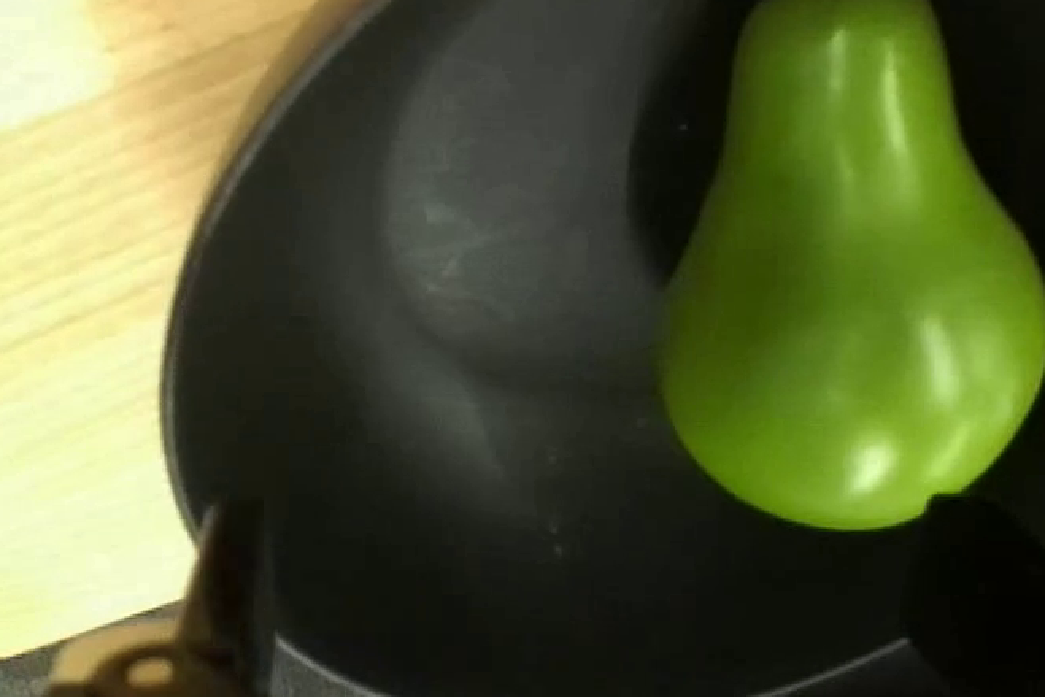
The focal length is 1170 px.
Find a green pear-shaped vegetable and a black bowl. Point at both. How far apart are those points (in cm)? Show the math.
Green pear-shaped vegetable: at (856, 318), depth ≈ 18.4 cm
Black bowl: at (524, 575), depth ≈ 23.6 cm
Gap in the image plane ≈ 6.4 cm
Depth gap = 23.6 - 18.4 = 5.2 cm
Distance = sqrt(gap in the image plane^2 + depth gap^2) = sqrt(6.4^2 + 5.2^2) = 8.2 cm
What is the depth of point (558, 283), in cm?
23.0
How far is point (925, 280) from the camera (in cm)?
18.2
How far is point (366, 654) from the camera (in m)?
0.208
